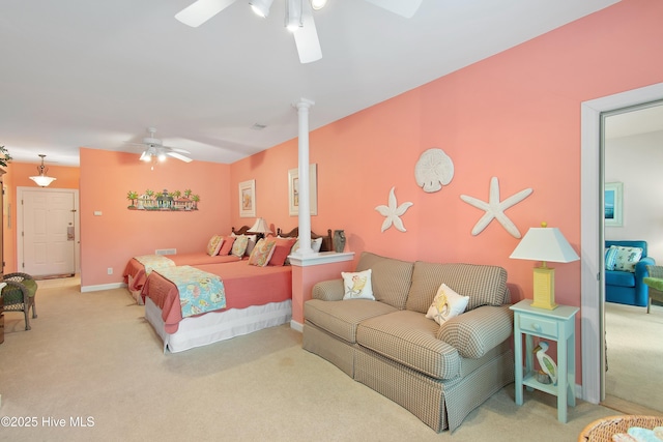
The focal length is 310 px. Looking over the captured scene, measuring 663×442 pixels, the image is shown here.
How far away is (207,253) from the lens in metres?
6.08

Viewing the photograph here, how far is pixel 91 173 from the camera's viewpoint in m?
5.51

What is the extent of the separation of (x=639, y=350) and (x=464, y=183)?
1.72m

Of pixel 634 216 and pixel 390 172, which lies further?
pixel 390 172

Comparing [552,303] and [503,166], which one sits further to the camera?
[503,166]

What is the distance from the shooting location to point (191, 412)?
2.08 metres

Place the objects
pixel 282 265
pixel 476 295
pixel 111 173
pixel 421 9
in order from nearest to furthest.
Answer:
pixel 421 9 < pixel 476 295 < pixel 282 265 < pixel 111 173

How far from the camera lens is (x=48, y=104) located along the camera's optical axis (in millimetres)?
3412

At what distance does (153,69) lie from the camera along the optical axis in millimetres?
2707

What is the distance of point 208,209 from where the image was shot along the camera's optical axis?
22.4 feet

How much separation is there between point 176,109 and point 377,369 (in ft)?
11.6

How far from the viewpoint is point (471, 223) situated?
2760 millimetres

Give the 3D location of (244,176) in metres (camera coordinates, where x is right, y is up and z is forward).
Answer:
(-1.82, 0.94, 6.46)

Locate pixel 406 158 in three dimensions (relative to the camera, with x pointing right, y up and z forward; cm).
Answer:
(80, 66, 328)

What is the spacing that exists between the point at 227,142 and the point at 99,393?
390cm

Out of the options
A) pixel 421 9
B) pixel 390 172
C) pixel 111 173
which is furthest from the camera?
pixel 111 173

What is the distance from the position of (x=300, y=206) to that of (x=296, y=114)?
123 cm

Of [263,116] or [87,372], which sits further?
[263,116]

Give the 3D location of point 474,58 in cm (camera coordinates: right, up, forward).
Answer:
(123, 139, 263)

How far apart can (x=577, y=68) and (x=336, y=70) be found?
182cm

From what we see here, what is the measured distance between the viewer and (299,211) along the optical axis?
3.59 meters

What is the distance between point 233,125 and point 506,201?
11.6 feet

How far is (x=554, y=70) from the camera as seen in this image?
2273 mm
